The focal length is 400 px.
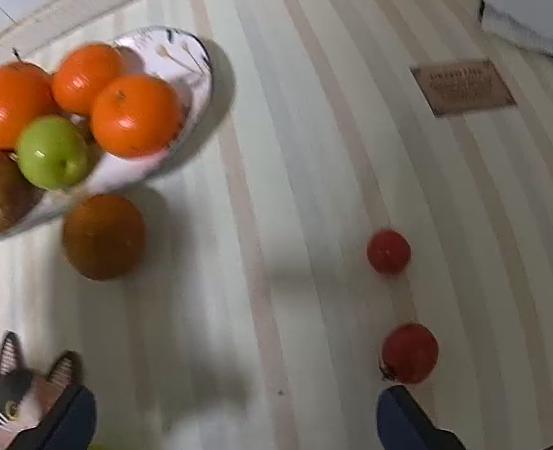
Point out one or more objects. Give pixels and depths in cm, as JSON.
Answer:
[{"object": "loose orange", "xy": [103, 236], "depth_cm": 21.6}, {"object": "green apple", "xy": [53, 151], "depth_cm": 24.4}, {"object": "white oval fruit bowl", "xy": [196, 66], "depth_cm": 28.4}, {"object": "brown card", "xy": [462, 86], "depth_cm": 26.6}]

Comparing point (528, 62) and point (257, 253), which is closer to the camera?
point (257, 253)

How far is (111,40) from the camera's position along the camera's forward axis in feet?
1.151

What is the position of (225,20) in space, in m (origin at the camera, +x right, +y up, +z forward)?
(-0.041, 0.187, 0.328)

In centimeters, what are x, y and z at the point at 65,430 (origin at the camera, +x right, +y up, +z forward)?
(-5.2, -5.0, 7.9)

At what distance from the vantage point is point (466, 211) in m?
0.234

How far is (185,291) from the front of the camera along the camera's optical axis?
0.806 ft

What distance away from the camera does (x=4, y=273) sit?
0.913 ft

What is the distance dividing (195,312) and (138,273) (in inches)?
1.98

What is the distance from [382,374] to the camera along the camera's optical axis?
0.688 ft

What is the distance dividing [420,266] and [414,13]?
0.734 feet

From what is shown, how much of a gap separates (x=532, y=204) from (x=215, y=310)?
8.71 inches

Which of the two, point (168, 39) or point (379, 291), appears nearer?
point (379, 291)

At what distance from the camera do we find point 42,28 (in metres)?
0.354

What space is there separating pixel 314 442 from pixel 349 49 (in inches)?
10.98

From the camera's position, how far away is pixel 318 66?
291mm

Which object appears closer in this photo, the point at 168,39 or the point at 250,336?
the point at 250,336

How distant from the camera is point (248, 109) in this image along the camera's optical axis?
28.6 cm
